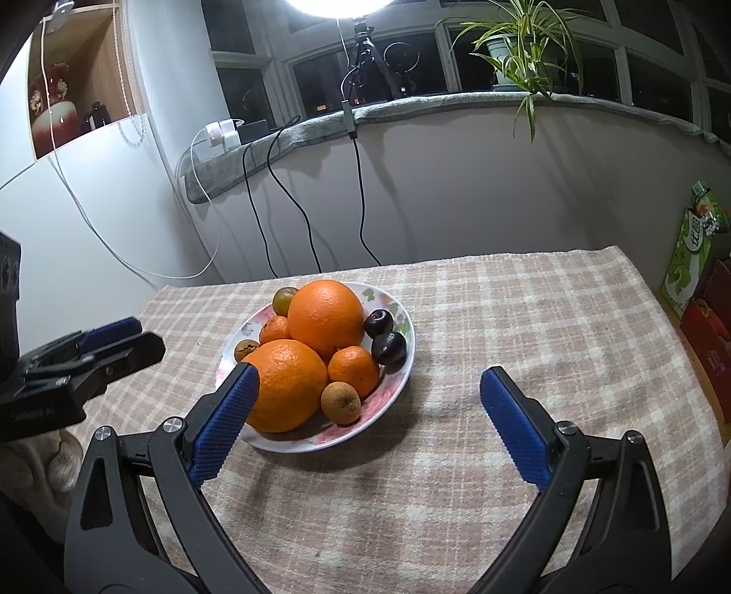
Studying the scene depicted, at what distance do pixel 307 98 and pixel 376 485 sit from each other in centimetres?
138.1

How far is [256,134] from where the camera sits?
480 millimetres

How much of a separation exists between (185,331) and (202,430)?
35.3 cm

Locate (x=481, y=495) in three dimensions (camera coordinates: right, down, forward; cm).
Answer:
(6.9, 12.5, 12.6)

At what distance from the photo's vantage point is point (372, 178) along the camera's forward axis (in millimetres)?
465

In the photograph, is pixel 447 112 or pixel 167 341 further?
pixel 447 112

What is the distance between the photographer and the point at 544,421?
68 mm

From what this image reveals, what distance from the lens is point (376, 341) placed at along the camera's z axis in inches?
7.86

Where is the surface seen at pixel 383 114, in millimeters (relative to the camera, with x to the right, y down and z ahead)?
(25, -277, 384)

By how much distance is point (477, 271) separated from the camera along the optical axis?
0.304m

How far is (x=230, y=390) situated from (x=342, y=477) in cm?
11.9

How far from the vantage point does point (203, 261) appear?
0.637 meters

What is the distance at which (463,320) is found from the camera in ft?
0.830

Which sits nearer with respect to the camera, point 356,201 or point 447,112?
point 447,112

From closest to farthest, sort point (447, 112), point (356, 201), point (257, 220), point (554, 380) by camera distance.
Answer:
point (554, 380) → point (447, 112) → point (356, 201) → point (257, 220)

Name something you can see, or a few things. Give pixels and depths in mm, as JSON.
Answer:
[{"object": "checked tablecloth", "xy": [525, 320], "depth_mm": 231}, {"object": "flowered plate", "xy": [398, 365], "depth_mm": 197}]

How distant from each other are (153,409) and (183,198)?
51.1 centimetres

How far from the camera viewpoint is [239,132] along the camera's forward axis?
0.463m
